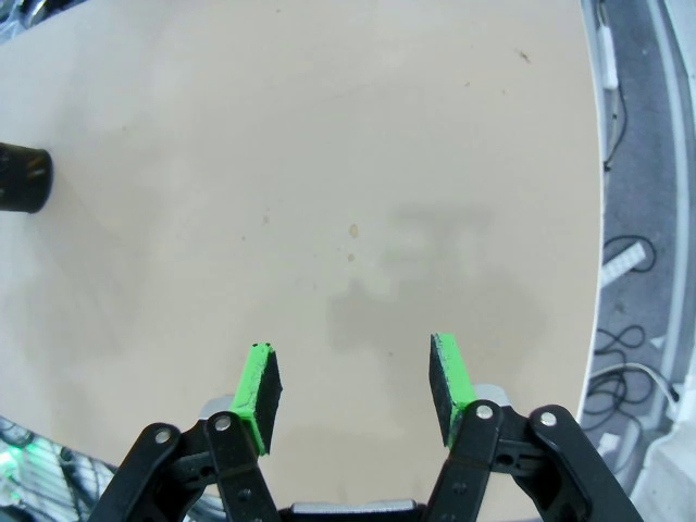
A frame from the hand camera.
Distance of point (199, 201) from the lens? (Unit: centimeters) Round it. Maybe 34 cm.
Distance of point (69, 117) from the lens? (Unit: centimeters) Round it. Maybe 36 cm.
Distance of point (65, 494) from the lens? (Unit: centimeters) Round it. Maybe 57 cm.
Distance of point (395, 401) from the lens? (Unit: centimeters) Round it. Maybe 34 cm.
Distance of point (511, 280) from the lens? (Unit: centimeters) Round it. Maybe 32 cm.
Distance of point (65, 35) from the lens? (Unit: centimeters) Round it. Maybe 35 cm.
